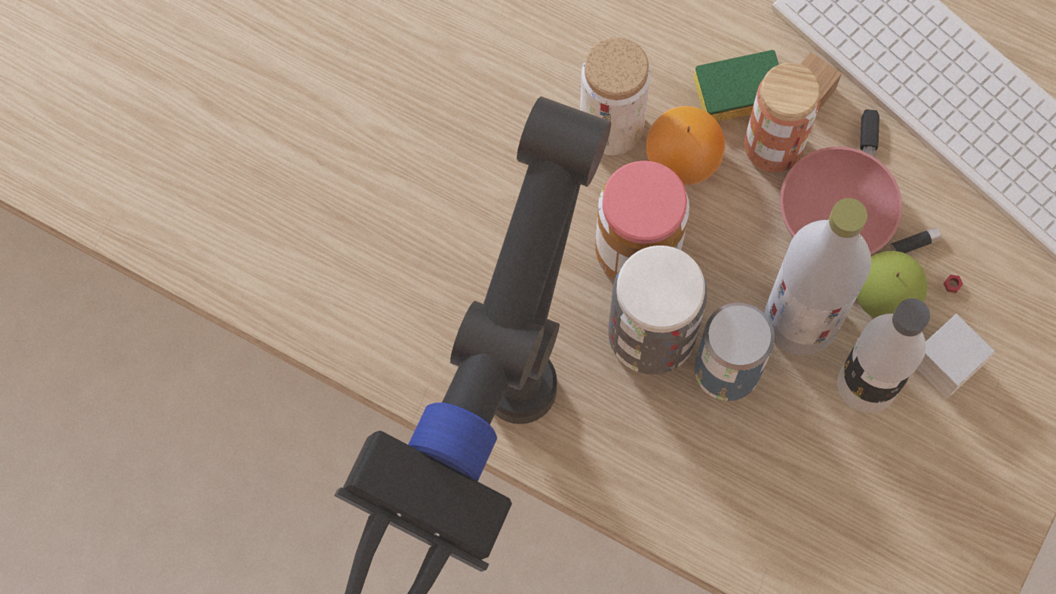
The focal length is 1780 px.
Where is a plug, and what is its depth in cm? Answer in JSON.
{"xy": [870, 131], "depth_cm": 184.3}
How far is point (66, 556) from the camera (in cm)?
236.1
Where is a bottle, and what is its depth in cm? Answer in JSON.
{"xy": [885, 357], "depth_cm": 161.8}
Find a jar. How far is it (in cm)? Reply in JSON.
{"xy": [782, 117], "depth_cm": 171.6}
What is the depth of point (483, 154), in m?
1.855
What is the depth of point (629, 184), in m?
1.693
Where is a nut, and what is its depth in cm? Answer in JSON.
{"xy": [955, 279], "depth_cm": 180.3}
